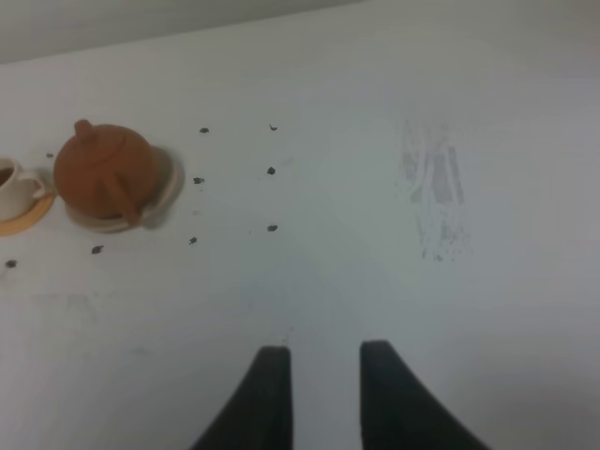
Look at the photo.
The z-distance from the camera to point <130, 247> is 49.8 cm.
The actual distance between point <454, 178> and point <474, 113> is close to 8.3 cm.
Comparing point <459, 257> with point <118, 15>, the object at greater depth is point <118, 15>.
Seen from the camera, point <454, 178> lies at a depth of 47.1 cm.
